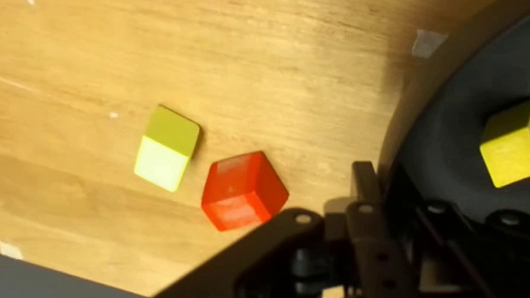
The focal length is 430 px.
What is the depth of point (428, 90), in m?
0.131
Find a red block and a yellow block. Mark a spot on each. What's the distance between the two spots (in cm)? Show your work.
Red block: pixel (243, 192), depth ~ 25.0 cm
Yellow block: pixel (168, 148), depth ~ 24.1 cm
Gap in the image plane ~ 4.8 cm
Depth gap = 25.0 - 24.1 = 0.9 cm
Straight-line distance = sqrt(gap in the image plane**2 + depth gap**2) = sqrt(4.8**2 + 0.9**2) = 4.9 cm
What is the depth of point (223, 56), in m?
0.232
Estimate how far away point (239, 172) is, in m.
0.262
